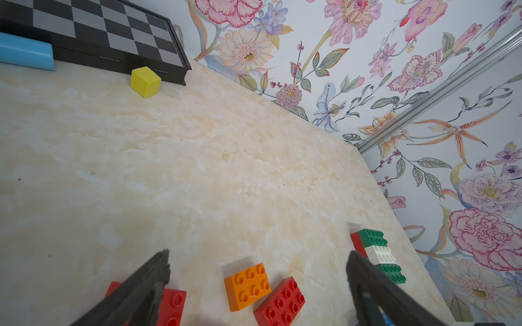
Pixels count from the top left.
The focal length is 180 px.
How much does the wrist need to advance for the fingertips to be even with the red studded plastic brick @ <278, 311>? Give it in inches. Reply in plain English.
The red studded plastic brick @ <278, 311> is 2.1 inches ahead.

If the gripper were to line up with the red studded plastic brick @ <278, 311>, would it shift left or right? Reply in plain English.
right

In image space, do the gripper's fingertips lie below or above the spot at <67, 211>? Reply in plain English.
In the frame, the gripper's fingertips are below the spot at <67, 211>.

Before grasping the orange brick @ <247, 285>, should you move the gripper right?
No

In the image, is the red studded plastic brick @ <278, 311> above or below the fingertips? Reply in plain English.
The red studded plastic brick @ <278, 311> appears below the fingertips in the image.

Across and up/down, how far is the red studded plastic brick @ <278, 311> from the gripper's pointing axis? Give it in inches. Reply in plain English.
The in-plane displacement from the gripper axis to the red studded plastic brick @ <278, 311> amounts to 0.9 inches right and 6.2 inches down.

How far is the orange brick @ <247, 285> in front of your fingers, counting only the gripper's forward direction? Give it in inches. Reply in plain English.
Something like 2.5 inches.

